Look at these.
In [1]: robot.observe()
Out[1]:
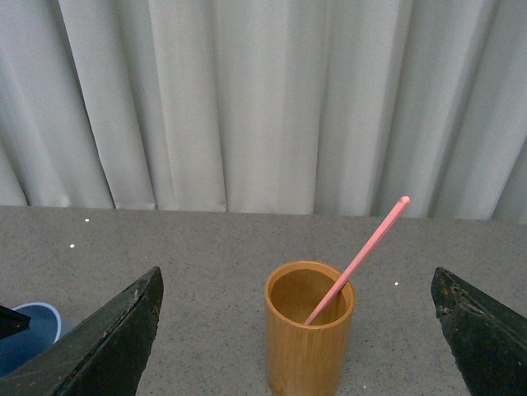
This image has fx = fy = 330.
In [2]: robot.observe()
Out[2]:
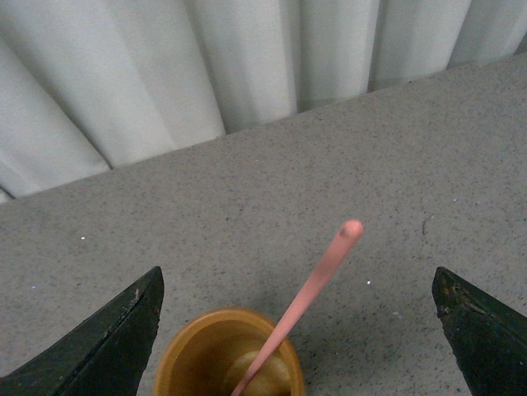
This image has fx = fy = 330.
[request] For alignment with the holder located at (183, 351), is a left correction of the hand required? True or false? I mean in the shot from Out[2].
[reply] true
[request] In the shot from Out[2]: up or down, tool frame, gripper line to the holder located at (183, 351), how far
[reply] Just 10.5 cm down.
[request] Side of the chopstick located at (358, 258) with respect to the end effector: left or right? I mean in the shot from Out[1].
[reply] For the chopstick located at (358, 258), it's right.
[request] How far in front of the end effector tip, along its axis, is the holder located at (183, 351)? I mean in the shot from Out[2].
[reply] Around 4.8 cm forward.
